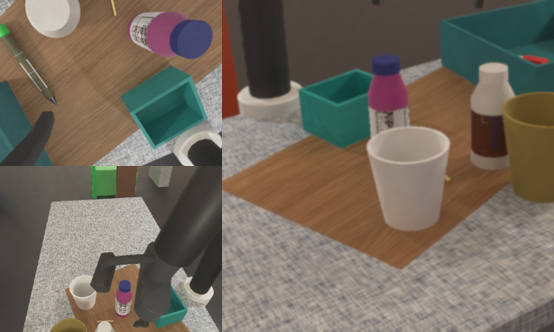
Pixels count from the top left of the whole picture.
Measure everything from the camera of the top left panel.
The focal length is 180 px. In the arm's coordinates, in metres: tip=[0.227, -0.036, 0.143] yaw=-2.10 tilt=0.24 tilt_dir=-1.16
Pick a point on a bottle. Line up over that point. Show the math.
Bottle: at (170, 34)
Spot straight below the gripper: (103, 57)
Gap right in the image ≈ 0.043 m
Gap up in the image ≈ 0.041 m
Image right, in the arm's axes = (cos(yaw), sin(yaw)) = (cos(-2.10), sin(-2.10)) = (-0.505, -0.863)
Image up, in the arm's axes = (-sin(yaw), cos(yaw)) = (0.863, -0.505)
Move = gap right × image right + gap up × image up = 0.043 × (-0.505, -0.863) + 0.041 × (0.863, -0.505) = (0.014, -0.058) m
Goal = tip + move = (0.227, -0.036) + (0.014, -0.058) = (0.241, -0.094) m
Distance to move = √(0.014² + (-0.058)²) = 0.060 m
Already lined up (within 0.02 m)? 0.060 ≥ 0.02, so no
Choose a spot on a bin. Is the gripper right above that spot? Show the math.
Bin: at (166, 109)
Spot straight below the gripper: (103, 57)
Gap right in the image ≈ 0.109 m
Gap up in the image ≈ -0.096 m
Image right, in the arm's axes = (cos(yaw), sin(yaw)) = (cos(-2.10), sin(-2.10)) = (-0.505, -0.863)
Image up, in the arm's axes = (-sin(yaw), cos(yaw)) = (0.863, -0.505)
Move = gap right × image right + gap up × image up = 0.109 × (-0.505, -0.863) + (-0.096) × (0.863, -0.505) = (-0.138, -0.046) m
Goal = tip + move = (0.227, -0.036) + (-0.138, -0.046) = (0.089, -0.082) m
Distance to move = √((-0.138)² + (-0.046)²) = 0.145 m
Lined up (within 0.02 m)? 0.145 ≥ 0.02, so no
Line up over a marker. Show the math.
Marker: at (25, 61)
Spot straight below the gripper: (103, 57)
Gap right in the image ≈ -0.106 m
Gap up in the image ≈ 0.003 m
Image right, in the arm's axes = (cos(yaw), sin(yaw)) = (cos(-2.10), sin(-2.10)) = (-0.505, -0.863)
Image up, in the arm's axes = (-sin(yaw), cos(yaw)) = (0.863, -0.505)
Move = gap right × image right + gap up × image up = -0.106 × (-0.505, -0.863) + 0.003 × (0.863, -0.505) = (0.056, 0.090) m
Goal = tip + move = (0.227, -0.036) + (0.056, 0.090) = (0.283, 0.054) m
Distance to move = √(0.056² + 0.090²) = 0.106 m
Already lined up (within 0.02 m)? 0.106 ≥ 0.02, so no
